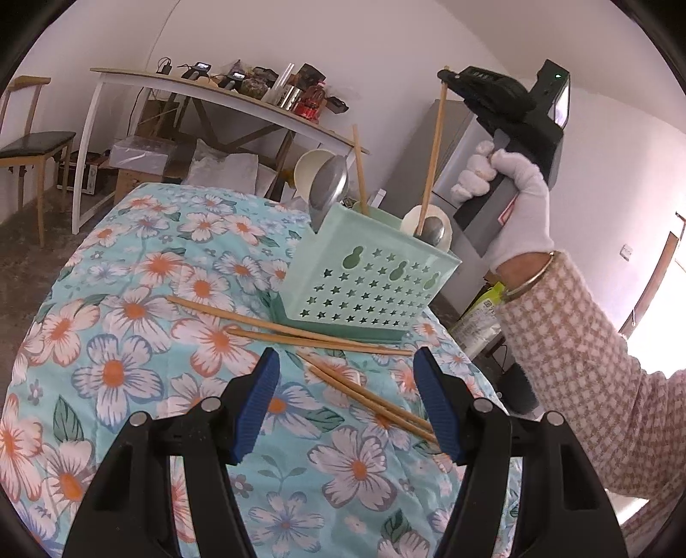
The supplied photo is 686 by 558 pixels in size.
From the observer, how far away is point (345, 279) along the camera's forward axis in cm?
24.0

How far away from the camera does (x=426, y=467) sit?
0.182 meters

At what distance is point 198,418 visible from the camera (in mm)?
65

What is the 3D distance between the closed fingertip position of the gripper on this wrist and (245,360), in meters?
0.097

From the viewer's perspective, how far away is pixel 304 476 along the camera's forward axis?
0.455 ft

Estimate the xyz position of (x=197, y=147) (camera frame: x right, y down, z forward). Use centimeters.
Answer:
(-78.3, -76.0, 110.5)

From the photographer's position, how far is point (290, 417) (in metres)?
0.171

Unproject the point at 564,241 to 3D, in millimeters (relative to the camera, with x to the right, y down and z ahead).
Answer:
(1613, -346, 1397)

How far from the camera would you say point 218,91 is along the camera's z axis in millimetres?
612

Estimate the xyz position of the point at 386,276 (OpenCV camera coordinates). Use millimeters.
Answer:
(42, -12, 257)

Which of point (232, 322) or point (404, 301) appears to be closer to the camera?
point (232, 322)

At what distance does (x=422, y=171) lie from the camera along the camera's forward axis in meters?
1.922

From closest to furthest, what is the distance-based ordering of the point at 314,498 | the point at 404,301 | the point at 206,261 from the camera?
the point at 314,498 < the point at 206,261 < the point at 404,301

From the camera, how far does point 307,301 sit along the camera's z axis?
24.3 centimetres

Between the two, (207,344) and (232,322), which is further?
(232,322)

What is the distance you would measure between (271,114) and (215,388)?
2.901ft

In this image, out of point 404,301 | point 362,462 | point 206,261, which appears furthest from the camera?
point 404,301

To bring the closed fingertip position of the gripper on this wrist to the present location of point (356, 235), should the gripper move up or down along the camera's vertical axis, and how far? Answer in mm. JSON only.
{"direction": "up", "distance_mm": 78}

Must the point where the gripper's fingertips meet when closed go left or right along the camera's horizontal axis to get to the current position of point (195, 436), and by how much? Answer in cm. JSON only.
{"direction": "left", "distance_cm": 4.2}

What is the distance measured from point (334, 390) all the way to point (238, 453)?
0.156 meters

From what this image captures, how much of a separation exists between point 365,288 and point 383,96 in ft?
7.420

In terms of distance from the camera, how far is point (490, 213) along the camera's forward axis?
0.602ft

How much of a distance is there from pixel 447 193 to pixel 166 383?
7.034ft

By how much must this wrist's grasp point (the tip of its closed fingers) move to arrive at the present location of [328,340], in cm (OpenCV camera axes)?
(-1.5, 1.8, 13.6)

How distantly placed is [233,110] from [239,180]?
78.2cm

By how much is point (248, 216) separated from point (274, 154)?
1648mm

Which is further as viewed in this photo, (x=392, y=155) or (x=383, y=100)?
(x=392, y=155)
